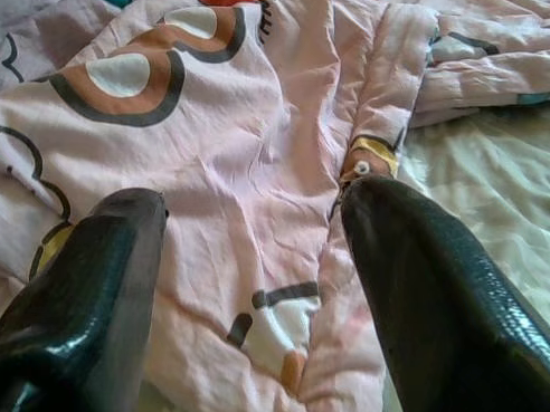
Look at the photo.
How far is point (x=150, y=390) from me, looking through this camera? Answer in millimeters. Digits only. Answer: 256
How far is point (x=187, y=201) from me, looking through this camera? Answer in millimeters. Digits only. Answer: 272
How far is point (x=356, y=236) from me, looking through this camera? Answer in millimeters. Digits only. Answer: 101
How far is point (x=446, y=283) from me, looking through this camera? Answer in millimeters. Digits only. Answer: 64
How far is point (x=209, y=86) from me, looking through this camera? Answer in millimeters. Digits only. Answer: 320
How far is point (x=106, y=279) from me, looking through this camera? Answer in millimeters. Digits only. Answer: 61
